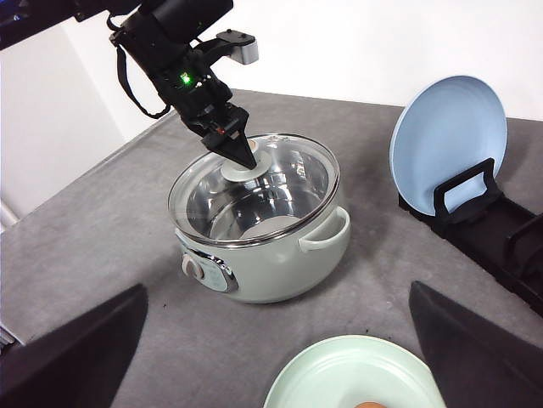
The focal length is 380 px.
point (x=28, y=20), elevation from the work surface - 398 millimeters
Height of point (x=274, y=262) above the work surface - 100 millimeters
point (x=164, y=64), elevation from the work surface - 325 millimeters
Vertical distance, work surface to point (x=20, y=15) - 403 millimeters
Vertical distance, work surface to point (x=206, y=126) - 245 millimeters
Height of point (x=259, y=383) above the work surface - 0 millimeters
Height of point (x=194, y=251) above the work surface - 116 millimeters
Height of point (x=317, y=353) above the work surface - 18 millimeters
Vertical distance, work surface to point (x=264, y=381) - 0 millimeters
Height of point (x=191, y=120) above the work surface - 258 millimeters
